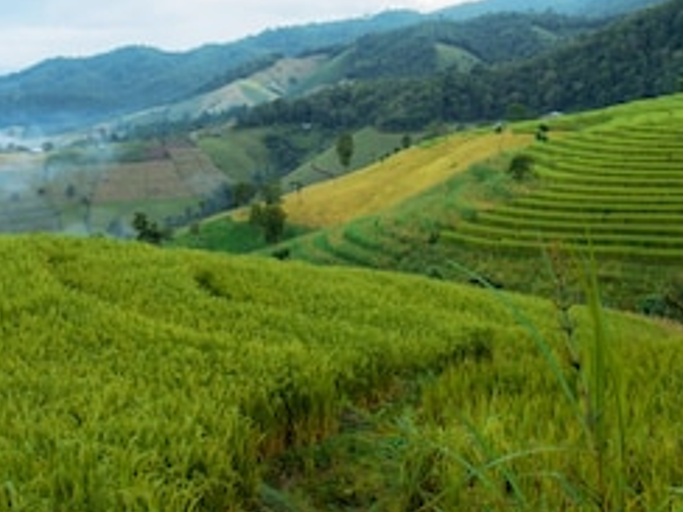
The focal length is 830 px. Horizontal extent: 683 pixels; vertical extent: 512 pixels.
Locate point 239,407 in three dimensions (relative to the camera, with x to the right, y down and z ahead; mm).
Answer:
(-639, 1008, 5910)

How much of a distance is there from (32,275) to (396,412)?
485 cm

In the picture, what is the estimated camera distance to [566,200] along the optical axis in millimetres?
59696

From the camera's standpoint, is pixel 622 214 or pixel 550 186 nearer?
pixel 622 214

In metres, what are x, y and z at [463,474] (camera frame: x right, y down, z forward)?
(0.63, 1.09, 4.18)

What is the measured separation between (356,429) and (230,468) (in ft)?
6.08

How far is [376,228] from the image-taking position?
2723 inches

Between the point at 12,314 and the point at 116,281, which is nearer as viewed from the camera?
the point at 12,314

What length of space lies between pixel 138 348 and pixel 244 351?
0.84 metres

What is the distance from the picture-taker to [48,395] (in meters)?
5.77

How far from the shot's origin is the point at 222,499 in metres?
4.59

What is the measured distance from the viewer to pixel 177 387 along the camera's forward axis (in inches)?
244

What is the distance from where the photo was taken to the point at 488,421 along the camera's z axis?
4.94 meters

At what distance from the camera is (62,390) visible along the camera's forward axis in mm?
5827

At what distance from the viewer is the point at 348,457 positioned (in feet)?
19.0

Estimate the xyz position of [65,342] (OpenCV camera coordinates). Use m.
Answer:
(-2.12, 0.67, 7.18)

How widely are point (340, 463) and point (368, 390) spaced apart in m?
1.43

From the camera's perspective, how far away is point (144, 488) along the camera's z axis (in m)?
3.85

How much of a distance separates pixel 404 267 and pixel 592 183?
16.1m

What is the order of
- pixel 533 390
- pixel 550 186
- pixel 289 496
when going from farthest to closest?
pixel 550 186
pixel 533 390
pixel 289 496

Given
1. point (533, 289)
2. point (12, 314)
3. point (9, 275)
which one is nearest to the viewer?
point (12, 314)

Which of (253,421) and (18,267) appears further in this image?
(18,267)

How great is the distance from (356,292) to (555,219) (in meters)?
47.7
